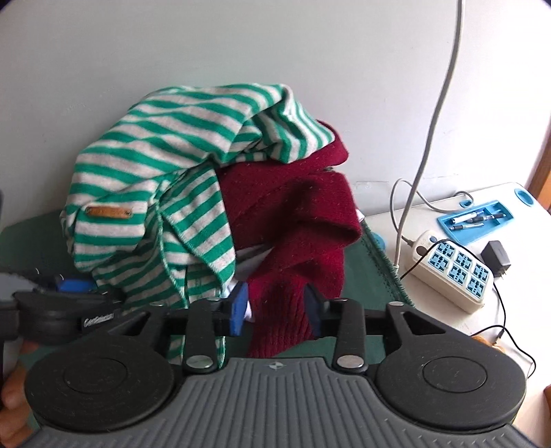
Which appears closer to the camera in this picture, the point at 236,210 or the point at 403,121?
the point at 236,210

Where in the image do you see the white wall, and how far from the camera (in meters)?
[172, 52], 0.267 meters

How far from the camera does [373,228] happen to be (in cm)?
45.5

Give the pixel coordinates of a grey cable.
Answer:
[441,103]

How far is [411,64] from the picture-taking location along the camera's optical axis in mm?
314

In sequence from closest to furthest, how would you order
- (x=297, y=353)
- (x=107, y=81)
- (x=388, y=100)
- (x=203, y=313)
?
1. (x=203, y=313)
2. (x=297, y=353)
3. (x=107, y=81)
4. (x=388, y=100)

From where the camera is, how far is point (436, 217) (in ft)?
1.53

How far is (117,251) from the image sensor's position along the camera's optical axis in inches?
7.42

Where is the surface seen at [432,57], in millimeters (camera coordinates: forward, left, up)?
(304, -270, 290)

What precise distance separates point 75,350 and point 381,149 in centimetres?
47.8

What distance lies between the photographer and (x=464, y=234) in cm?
43.1

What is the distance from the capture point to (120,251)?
190 mm

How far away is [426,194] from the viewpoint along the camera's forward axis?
50.6cm

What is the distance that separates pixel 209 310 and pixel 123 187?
0.14 metres

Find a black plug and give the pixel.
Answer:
(496, 257)

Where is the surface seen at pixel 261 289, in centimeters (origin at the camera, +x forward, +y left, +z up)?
(22.0, 1.0, -5.3)

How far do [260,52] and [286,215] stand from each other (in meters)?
0.23

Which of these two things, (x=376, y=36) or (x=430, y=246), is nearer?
(x=376, y=36)

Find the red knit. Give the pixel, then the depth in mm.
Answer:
(293, 221), 222 mm

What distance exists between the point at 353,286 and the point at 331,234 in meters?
0.06

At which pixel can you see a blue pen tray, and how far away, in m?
(477, 221), 0.453 m

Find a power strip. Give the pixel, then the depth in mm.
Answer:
(455, 269), 339 mm

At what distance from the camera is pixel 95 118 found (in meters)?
0.30
